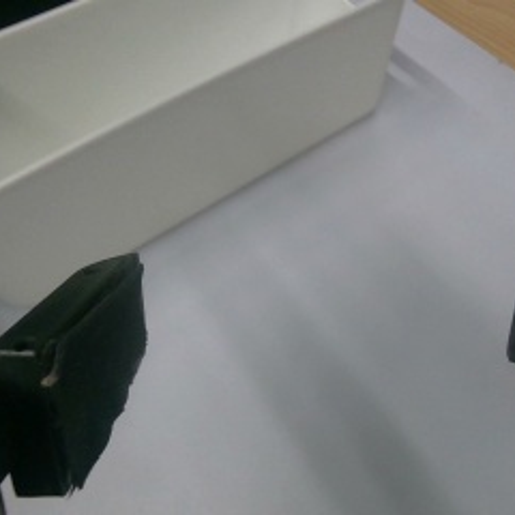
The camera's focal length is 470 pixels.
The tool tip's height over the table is 13.2cm.
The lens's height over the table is 23.4cm.
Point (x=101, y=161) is 8.2cm above the table.
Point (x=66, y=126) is 3.4cm above the table.
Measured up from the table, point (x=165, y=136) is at 7.7cm.
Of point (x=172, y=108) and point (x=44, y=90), point (x=44, y=90) is lower.
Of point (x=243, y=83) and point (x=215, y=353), point (x=243, y=83) is higher.
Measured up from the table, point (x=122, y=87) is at 4.0cm.
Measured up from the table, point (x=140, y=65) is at 4.8cm.
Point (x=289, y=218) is 0.0cm above the table.
